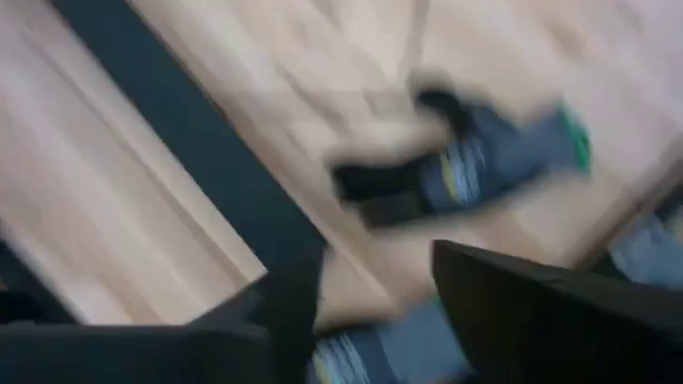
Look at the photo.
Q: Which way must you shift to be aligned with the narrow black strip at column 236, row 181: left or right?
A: Going by the photo, left.
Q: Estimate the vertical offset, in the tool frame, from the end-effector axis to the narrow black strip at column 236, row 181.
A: You'd move 0.048 metres down.
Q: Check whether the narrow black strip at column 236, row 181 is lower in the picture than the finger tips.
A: No.
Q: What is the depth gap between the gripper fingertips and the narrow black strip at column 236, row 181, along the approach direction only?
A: Roughly 0.214 metres.
